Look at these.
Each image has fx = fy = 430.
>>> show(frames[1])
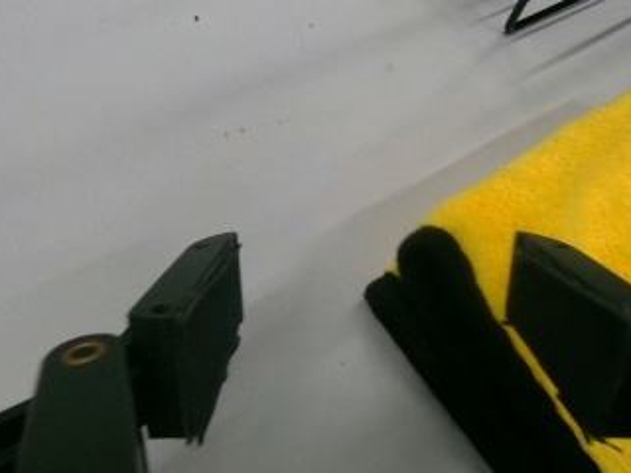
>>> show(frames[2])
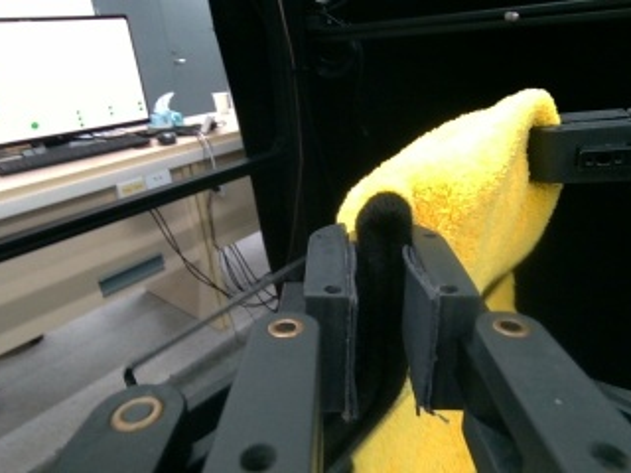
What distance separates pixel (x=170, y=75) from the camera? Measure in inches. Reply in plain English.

About 170.7 in from the camera.

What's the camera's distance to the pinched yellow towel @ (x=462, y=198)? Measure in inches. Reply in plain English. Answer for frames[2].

4.6 in from the camera.

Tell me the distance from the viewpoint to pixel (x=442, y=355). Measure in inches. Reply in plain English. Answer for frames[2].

The depth is 3.0 in.

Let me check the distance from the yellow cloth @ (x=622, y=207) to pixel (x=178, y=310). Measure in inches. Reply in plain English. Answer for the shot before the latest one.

Best guess: 6.8 in.

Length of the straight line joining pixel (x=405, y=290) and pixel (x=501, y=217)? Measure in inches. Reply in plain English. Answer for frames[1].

They're about 2.0 in apart.

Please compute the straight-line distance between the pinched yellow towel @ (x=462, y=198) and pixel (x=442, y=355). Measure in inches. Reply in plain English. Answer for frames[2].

2.2 in or so.

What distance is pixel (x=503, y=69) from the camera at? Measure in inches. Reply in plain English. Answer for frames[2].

38.1 in or so.

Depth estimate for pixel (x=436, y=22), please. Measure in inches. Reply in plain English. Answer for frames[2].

About 38.7 in.

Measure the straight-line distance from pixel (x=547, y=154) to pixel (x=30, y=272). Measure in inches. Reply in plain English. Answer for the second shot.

Roughly 51.7 in.

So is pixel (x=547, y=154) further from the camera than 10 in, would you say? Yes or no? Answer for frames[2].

No

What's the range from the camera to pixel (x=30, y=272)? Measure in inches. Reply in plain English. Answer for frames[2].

45.5 in or so.

